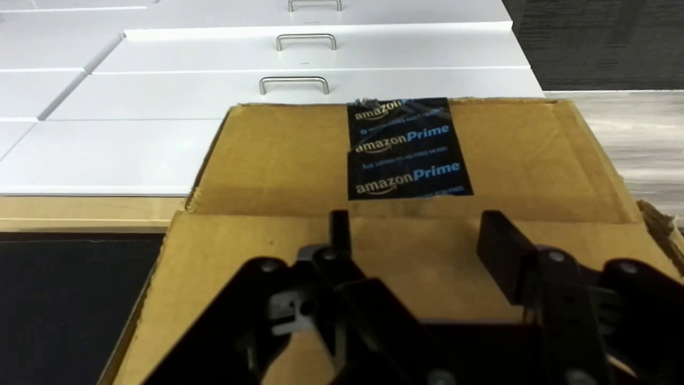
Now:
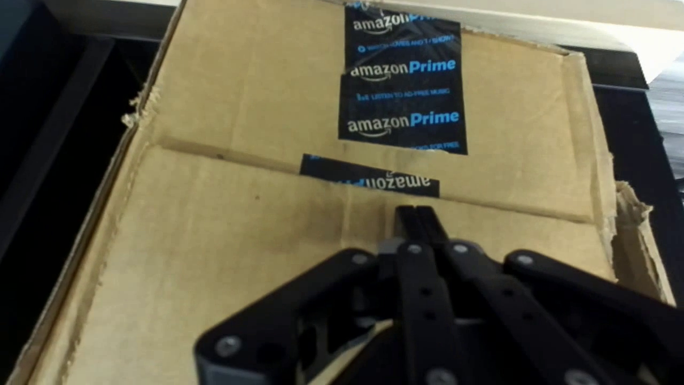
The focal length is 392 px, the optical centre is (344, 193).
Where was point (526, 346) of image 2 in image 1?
on the gripper
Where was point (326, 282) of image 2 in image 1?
on the gripper
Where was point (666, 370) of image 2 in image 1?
on the gripper
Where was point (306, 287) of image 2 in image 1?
on the gripper
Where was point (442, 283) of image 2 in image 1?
on the gripper
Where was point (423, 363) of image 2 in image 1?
on the gripper
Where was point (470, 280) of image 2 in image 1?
on the gripper
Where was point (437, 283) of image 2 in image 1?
on the gripper
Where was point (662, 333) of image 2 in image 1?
on the gripper
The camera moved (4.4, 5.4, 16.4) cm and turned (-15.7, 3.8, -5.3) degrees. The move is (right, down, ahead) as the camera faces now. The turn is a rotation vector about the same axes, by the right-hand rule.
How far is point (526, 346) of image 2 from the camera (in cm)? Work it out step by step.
In image 1: it moves with the camera, so can't triangulate
Depth ≈ 7.9 cm
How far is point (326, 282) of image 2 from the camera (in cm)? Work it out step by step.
In image 1: it moves with the camera, so can't triangulate
Depth ≈ 10.8 cm
